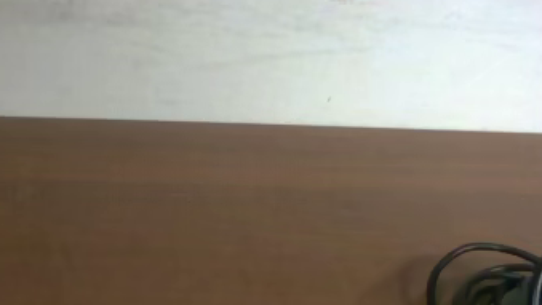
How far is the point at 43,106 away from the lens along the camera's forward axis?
0.602 meters

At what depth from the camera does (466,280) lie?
1.301 feet

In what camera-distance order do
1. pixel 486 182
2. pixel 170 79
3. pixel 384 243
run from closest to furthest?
pixel 384 243 < pixel 486 182 < pixel 170 79

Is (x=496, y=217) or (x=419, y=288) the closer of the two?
(x=419, y=288)

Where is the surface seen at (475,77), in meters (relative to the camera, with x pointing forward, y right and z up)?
(0.641, 0.235, 0.086)

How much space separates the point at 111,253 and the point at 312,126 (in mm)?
323

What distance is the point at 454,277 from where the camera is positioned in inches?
15.80

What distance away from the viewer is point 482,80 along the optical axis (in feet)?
2.108

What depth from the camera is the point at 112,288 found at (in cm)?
34.7

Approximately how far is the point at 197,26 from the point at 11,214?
289 millimetres

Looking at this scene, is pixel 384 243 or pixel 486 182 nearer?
pixel 384 243

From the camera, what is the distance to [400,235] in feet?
1.462

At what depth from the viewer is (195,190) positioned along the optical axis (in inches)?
18.85

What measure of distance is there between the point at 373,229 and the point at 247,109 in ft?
0.799

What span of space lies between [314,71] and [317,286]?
31.0cm

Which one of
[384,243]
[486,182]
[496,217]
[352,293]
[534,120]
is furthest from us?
[534,120]

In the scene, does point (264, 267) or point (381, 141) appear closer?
point (264, 267)

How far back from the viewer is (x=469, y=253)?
43.2cm

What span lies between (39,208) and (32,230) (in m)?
0.033

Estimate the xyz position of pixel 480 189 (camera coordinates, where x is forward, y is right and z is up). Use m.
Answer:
(0.533, 0.203, -0.037)

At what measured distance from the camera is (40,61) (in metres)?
0.579

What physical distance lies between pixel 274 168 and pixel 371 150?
121 mm

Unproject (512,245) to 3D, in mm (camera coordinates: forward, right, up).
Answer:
(447, 197, -78)
